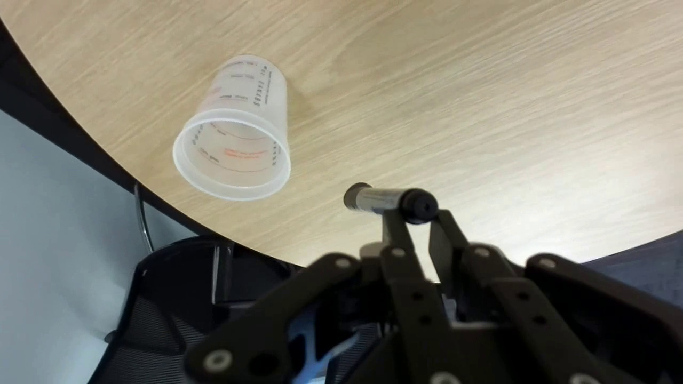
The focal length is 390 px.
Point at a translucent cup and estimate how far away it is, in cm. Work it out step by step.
Position in the image: (231, 147)
Edges: (210, 194), (283, 76)
Size in the image = sqrt((283 - 210)^2 + (194 - 76)^2) = 139 px
Real size: about 12.7 cm
Depth = focal length * real size / size in the image = 390 * 12.7 / 139 = 35.6 cm
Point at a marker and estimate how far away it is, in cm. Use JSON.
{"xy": [413, 200], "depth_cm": 16.1}
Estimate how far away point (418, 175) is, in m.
0.485
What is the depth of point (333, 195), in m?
0.506
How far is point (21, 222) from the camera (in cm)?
105.8
